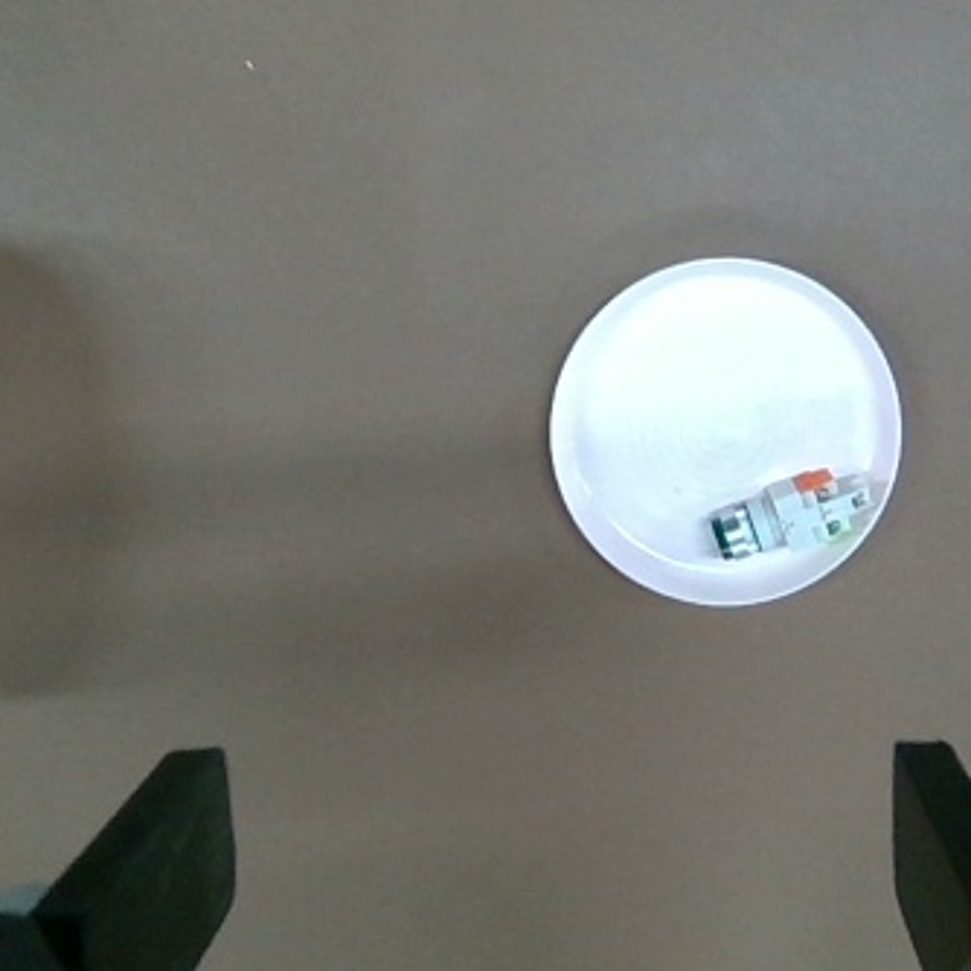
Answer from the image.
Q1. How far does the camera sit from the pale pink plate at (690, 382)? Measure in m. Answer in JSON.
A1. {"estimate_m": 0.603}

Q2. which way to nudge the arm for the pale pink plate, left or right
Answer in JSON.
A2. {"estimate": "right"}

